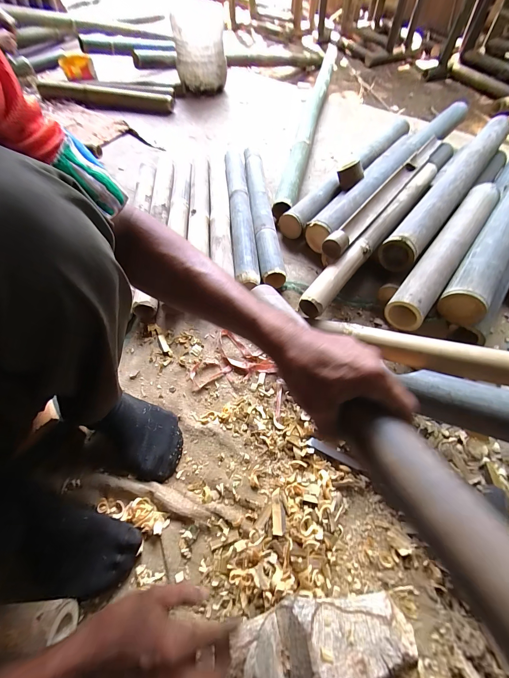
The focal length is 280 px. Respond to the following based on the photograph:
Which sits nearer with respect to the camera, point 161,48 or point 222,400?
point 222,400

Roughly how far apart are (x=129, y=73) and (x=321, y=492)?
1918 mm

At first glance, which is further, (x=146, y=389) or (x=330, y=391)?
(x=146, y=389)

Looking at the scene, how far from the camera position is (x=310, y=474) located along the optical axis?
493 mm

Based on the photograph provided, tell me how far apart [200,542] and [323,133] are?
147.3 centimetres

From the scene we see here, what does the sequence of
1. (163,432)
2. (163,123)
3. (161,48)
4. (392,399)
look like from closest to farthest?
(392,399) → (163,432) → (163,123) → (161,48)

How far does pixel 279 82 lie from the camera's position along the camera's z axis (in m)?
1.544

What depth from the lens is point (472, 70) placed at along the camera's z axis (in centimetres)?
184.5

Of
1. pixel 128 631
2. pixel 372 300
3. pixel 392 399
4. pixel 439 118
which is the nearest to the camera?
pixel 392 399

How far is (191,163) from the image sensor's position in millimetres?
963

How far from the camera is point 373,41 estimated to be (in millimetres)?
1961

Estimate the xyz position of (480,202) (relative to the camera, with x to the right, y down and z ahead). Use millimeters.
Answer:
(547, -330, 674)

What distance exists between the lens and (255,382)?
58.3cm

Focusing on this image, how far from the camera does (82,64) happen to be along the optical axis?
1267 mm

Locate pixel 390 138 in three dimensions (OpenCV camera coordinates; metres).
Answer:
(0.493, -0.729, 1.012)

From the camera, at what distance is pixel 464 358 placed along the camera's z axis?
451mm

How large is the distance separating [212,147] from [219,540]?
1.272 m

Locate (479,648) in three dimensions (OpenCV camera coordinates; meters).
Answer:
(0.295, 0.407, 0.367)

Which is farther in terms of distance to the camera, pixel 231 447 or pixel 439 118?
pixel 439 118

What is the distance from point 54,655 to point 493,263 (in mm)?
865

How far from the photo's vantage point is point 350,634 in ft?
1.151

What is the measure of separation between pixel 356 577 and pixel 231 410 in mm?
325

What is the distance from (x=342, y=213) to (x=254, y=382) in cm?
45.1
